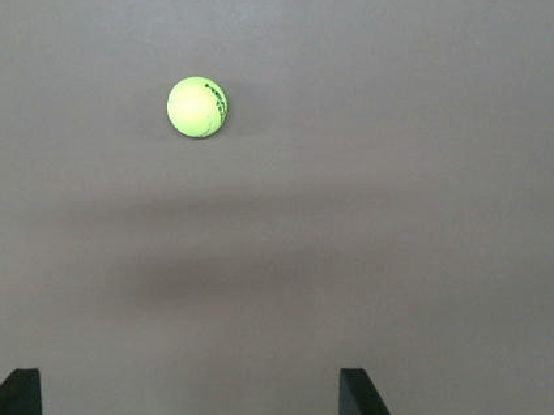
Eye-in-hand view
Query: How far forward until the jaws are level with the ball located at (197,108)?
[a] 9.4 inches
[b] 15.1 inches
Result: [b] 15.1 inches
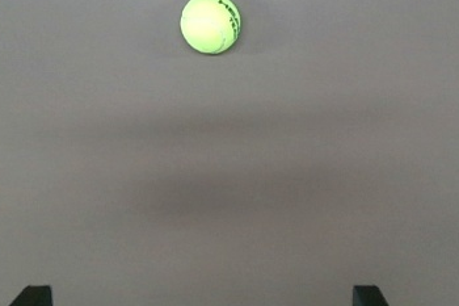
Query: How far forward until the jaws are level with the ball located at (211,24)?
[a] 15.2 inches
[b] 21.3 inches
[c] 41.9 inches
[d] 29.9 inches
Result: [a] 15.2 inches
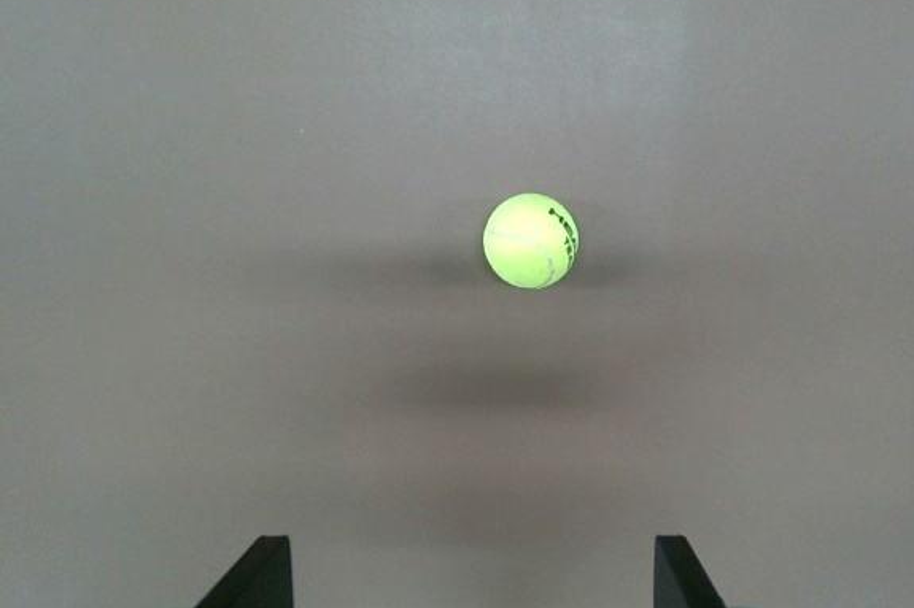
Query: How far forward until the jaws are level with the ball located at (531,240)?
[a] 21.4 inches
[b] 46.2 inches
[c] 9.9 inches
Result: [c] 9.9 inches
